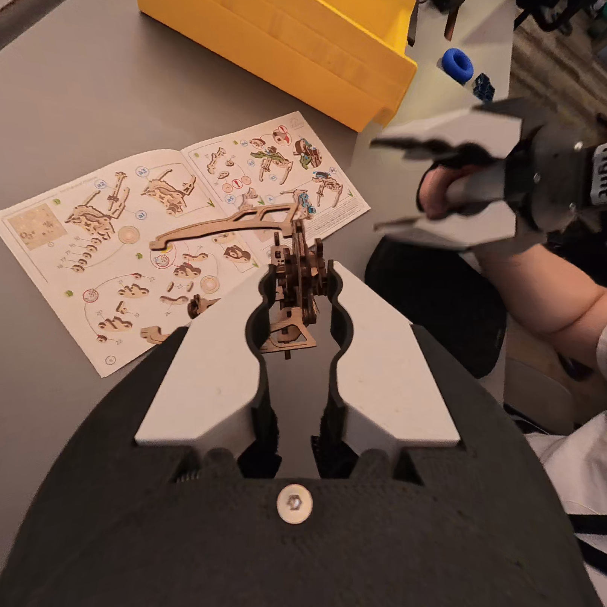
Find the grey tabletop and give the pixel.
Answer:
(60,108)

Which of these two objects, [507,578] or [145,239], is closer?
[507,578]

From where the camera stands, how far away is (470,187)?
0.23 metres

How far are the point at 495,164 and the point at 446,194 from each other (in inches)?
1.63

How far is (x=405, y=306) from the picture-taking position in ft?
1.01

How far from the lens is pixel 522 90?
2.08 meters

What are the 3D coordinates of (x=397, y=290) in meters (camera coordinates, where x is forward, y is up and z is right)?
(0.310, 0.014, 0.097)

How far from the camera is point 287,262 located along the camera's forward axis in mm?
150

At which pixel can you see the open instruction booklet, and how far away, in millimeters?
(107,244), 231 millimeters

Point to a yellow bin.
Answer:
(275, 10)

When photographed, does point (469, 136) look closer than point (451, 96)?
Yes

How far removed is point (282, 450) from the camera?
0.814 feet

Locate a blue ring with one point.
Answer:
(458,64)

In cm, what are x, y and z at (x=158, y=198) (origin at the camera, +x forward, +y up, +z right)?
(24.7, 8.7, -11.9)

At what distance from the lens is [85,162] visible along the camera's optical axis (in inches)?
9.61

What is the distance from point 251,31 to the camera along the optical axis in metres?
0.29

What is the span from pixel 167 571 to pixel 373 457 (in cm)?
3.8

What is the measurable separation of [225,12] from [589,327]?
1.769 ft

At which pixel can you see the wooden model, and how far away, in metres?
(296,283), 0.151 metres

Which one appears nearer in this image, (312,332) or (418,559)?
(418,559)

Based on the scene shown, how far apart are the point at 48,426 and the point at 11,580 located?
0.20 m

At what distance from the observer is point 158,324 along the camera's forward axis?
23.2 centimetres
